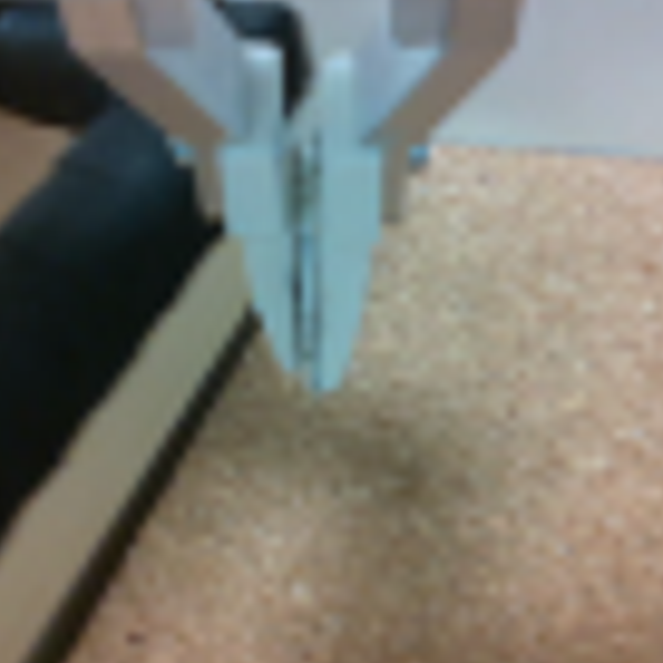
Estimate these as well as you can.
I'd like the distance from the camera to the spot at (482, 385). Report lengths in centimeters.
32 centimeters
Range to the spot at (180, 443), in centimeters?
32 centimeters
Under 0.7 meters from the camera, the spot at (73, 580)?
yes
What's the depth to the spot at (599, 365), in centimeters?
32 centimeters
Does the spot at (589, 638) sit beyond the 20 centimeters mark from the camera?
yes
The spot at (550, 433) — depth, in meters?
0.30 meters
